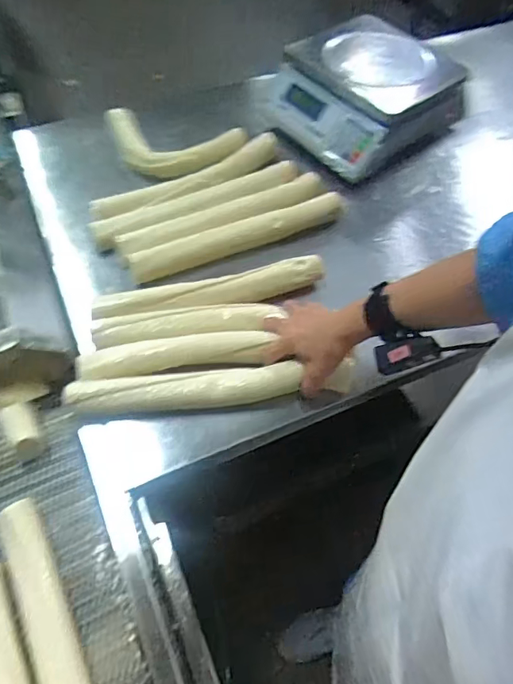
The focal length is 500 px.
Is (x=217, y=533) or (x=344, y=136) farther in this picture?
(x=344, y=136)

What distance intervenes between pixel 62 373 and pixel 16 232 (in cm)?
27.3

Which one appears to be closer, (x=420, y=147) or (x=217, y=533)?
(x=217, y=533)

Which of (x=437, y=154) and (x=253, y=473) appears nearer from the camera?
(x=253, y=473)

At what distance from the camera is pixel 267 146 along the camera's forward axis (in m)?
0.984

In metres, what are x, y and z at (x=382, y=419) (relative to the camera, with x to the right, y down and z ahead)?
(0.173, 0.106, 0.680)

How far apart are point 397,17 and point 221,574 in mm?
1924

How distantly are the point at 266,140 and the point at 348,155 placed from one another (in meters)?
0.170

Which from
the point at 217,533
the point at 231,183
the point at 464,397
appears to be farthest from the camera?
the point at 231,183

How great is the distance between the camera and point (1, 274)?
0.836 meters

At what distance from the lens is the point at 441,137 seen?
1.039 m

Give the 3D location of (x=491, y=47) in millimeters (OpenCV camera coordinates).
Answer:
(566, -709, 1199)

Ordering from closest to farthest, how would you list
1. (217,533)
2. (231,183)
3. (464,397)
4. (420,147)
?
1. (464,397)
2. (217,533)
3. (231,183)
4. (420,147)

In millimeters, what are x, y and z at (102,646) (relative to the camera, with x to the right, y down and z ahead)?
(-174, 345, 560)

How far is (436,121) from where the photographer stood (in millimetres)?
994

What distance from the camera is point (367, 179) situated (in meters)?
0.955

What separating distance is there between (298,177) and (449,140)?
363 mm

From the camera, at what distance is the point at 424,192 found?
95.7 centimetres

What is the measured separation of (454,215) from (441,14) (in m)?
1.443

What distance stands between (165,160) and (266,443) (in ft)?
1.899

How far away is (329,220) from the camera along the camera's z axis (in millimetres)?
898

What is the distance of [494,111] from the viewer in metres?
1.086

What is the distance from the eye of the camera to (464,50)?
3.839 ft
